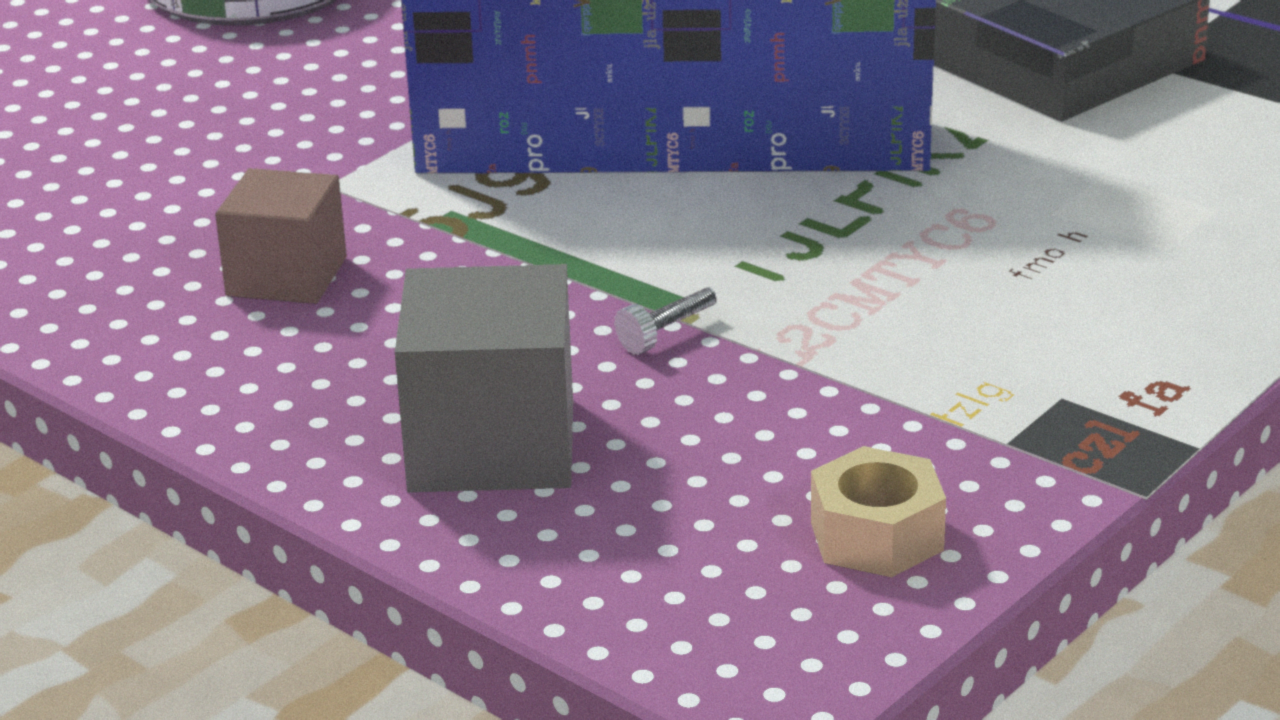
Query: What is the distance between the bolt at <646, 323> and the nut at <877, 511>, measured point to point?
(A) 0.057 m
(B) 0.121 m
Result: B
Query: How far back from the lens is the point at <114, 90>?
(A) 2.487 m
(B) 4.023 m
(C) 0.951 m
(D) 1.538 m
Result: C
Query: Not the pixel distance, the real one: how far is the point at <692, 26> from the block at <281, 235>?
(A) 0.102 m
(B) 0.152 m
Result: B
